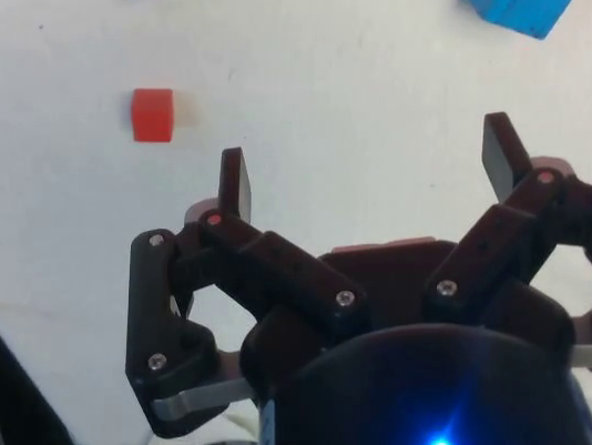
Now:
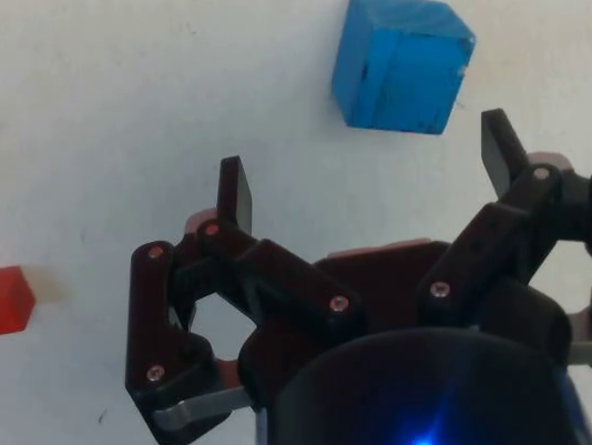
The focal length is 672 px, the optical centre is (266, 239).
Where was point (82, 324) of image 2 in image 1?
[202, 150]
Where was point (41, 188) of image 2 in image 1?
[214, 26]
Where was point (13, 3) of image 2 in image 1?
out of view
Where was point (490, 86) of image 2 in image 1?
[572, 14]
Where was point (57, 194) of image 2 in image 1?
[224, 34]
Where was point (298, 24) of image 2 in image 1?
out of view
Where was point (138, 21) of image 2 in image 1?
out of view
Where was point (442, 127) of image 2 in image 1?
[546, 34]
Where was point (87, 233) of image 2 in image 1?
[234, 72]
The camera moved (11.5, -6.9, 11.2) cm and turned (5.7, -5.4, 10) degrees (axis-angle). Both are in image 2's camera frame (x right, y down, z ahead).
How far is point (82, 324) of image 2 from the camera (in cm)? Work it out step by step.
Match in image 1: (202, 150)
Lens distortion: small
With the camera's turn undone = (202, 150) rotated by (-5.7, 5.4, -10) degrees = (257, 224)
Parallax in x = 257 - 82 = 175 px
Pixels from centre = 257 - 266 = -9 px
Depth = (focal length × move right - pixels from centre × move ahead) / parallax = (672 × 11.5 - (-9) × 11.2) / 175 = (7728 - (-100.8)) / 175 = 7828.8 / 175 = 44.7 cm
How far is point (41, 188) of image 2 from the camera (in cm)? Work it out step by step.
Match in image 1: (214, 26)
Lens distortion: small
With the camera's turn undone = (214, 26) rotated by (-5.7, 5.4, -10) degrees = (248, 105)
Parallax in x = 248 - 41 = 207 px
Pixels from centre = 248 - 266 = -18 px
Depth = (focal length × move right - pixels from centre × move ahead) / parallax = (672 × 11.5 - (-18) × 11.2) / 207 = (7728 - (-201.6)) / 207 = 7929.6 / 207 = 38.3 cm
